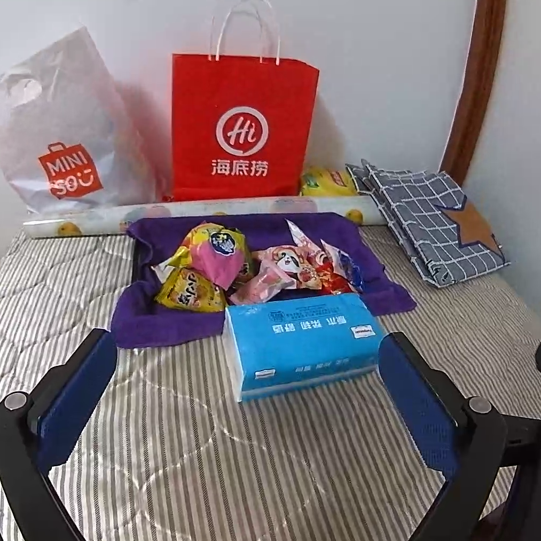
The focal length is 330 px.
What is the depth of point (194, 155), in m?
0.529
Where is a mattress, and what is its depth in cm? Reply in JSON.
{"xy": [177, 476], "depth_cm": 22.9}
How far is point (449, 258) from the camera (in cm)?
49.7
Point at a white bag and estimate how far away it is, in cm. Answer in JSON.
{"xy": [64, 139], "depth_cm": 41.5}
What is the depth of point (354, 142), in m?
0.688
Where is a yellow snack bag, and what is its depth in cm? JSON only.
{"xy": [186, 291], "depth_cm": 36.2}
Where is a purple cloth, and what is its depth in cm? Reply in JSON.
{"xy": [141, 322], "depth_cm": 33.2}
